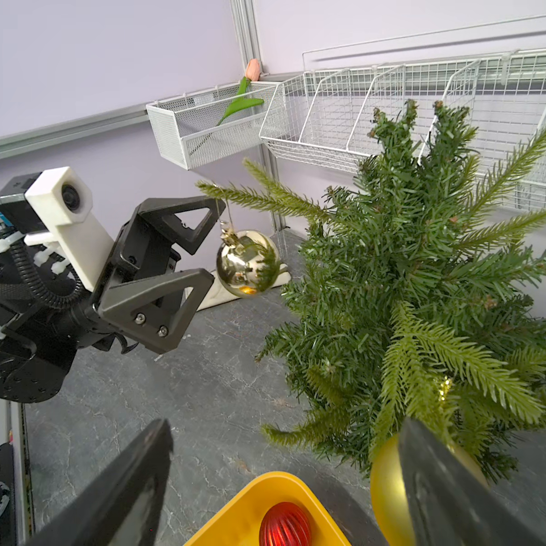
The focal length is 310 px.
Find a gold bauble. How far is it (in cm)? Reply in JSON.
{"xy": [257, 275], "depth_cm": 22.4}
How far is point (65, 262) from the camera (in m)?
0.218
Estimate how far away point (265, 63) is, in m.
0.748
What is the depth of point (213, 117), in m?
0.725
